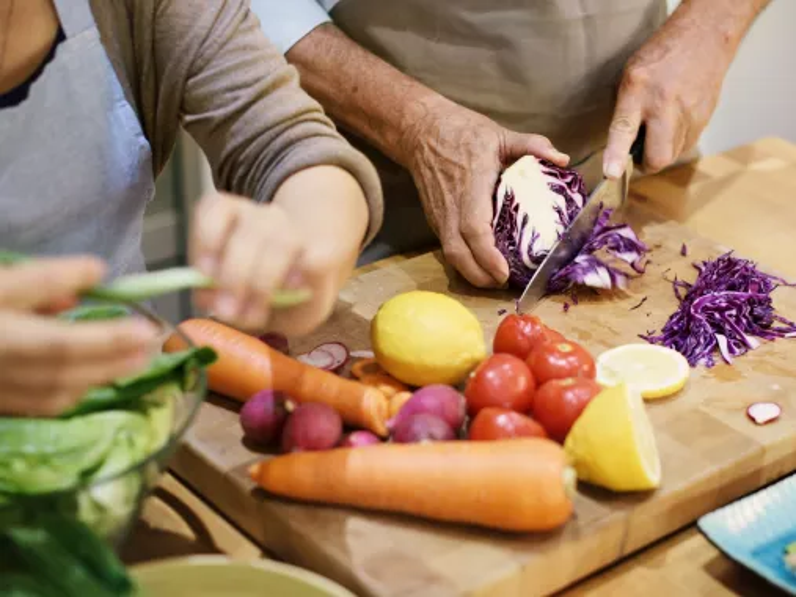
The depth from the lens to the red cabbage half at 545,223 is 124.0 cm.
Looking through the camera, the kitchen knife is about 127.0 cm away.
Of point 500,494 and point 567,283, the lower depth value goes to point 500,494.
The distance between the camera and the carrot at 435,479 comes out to 96.8 cm.
